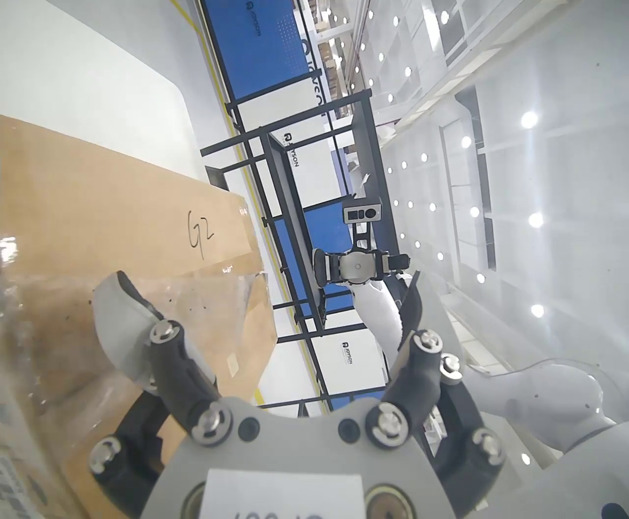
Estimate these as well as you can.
Query: I need to know which is nearer the camera, the spot at [215, 73] or the spot at [137, 54].
1) the spot at [137, 54] 2) the spot at [215, 73]
Result: 1)
Query: Where along the depth axis is the spot at [223, 83], counting from the camera?
1) 272 cm 2) 170 cm
Result: 1)
Query: Can you estimate how far the spot at [215, 73] is from the spot at [167, 113]?
1) 86 cm 2) 158 cm 3) 47 cm 4) 289 cm
Result: 4)
Query: Tell me if the spot at [300, 257] is nearer to the camera than 60 cm.
1) Yes 2) No
Result: 2)
Query: Identify the one closer to the camera: the spot at [167, 113] or the spot at [335, 230].
1) the spot at [335, 230] 2) the spot at [167, 113]
Result: 2)
